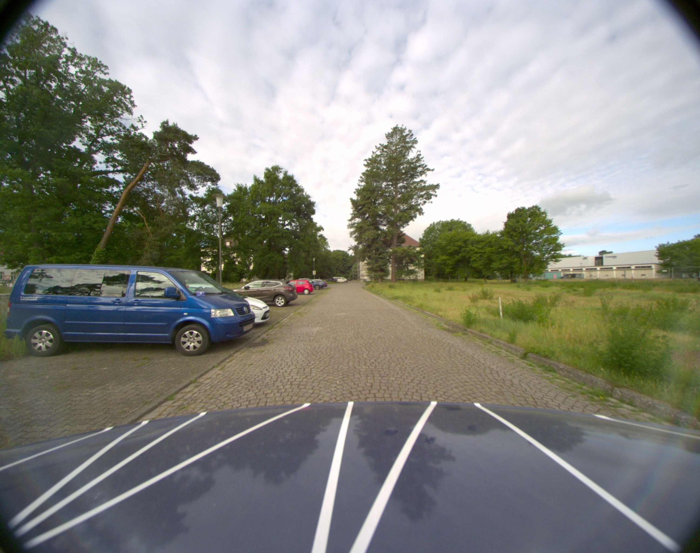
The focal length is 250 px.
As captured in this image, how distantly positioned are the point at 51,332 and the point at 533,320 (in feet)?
37.5

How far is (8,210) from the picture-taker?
23.2 meters

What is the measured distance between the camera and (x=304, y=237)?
2137 inches

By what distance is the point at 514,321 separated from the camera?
707cm

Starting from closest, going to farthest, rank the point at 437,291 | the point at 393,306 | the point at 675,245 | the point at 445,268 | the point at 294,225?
1. the point at 393,306
2. the point at 437,291
3. the point at 445,268
4. the point at 294,225
5. the point at 675,245

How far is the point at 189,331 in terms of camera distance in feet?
17.9

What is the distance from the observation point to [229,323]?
17.9ft

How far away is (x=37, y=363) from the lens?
503 cm

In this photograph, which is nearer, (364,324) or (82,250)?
(364,324)

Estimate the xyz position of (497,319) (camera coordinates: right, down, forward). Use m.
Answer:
(4.67, 1.30, 7.88)

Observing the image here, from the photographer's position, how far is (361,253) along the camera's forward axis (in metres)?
47.0

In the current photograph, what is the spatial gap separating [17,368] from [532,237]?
42.9 meters

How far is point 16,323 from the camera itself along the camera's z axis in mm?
4984

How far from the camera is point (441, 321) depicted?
29.4ft

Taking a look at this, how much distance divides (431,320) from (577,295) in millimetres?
14148

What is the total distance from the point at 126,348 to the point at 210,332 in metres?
1.72

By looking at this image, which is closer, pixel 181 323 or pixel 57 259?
pixel 181 323

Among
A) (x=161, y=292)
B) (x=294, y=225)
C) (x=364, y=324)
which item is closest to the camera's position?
(x=161, y=292)

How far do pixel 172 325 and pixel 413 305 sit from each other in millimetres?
10824

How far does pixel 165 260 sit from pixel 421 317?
5967 centimetres

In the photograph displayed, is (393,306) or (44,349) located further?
(393,306)

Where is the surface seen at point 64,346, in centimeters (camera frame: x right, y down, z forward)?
(-589, 139, 505)

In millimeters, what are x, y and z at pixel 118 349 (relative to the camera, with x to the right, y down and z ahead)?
(-4825, 1454, 5097)
